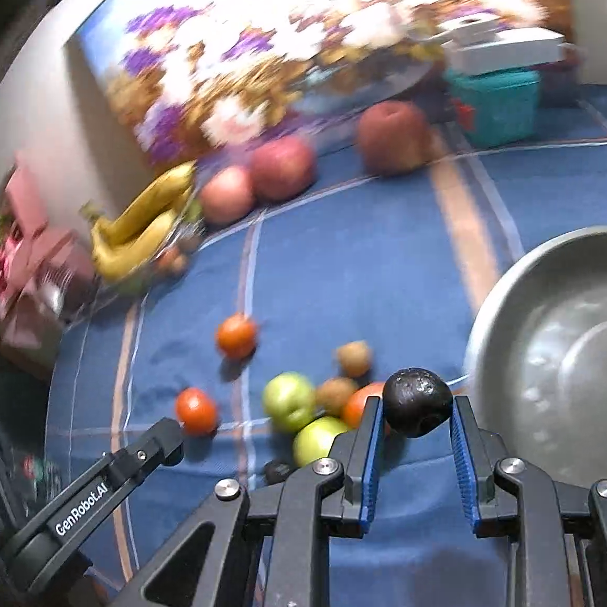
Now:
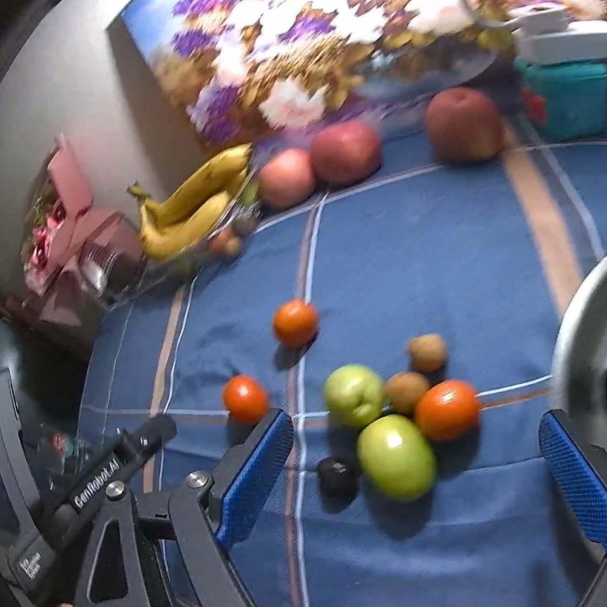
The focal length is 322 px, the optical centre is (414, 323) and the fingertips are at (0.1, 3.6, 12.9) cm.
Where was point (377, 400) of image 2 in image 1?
[309, 404]
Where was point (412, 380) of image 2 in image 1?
[342, 384]
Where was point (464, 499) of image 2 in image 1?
[398, 492]
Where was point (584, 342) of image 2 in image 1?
[499, 340]
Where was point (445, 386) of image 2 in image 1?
[368, 389]
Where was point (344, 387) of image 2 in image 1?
[279, 394]
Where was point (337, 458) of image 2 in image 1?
[280, 461]
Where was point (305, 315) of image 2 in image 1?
[245, 329]
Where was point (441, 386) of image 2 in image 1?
[365, 389]
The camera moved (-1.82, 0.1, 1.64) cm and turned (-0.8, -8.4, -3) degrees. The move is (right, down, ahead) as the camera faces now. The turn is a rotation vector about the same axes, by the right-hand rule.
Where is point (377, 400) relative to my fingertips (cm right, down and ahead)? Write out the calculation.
In image 1: (309, 404)
Lens distortion: too large to triangulate
Depth by eye ≈ 18.2 cm
Right of the camera ≈ -2.2 cm
Down from the camera ≈ 4.5 cm
From the fingertips = (right, down, depth) - fingertips = (-2.2, 4.5, 18.2) - (0.1, 3.6, 12.9) = (-2.3, 0.9, 5.3) cm
Would the fingertips close on that exact spot? no
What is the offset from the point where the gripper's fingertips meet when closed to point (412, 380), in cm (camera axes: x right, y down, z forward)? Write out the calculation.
In image 1: (342, 384)
Lens distortion: too large to triangulate
Depth by eye ≈ 19.3 cm
Right of the camera = (x - centre x) · depth / focal length = (412 - 414) · 19.3 / 322 = -0.1 cm
Down from the camera = (y - centre y) · depth / focal length = (380 - 323) · 19.3 / 322 = 3.4 cm
From the fingertips = (right, down, depth) - fingertips = (-0.1, 3.4, 19.3) - (0.1, 3.6, 12.9) = (-0.2, -0.2, 6.4) cm
Would the fingertips close on that exact spot? no
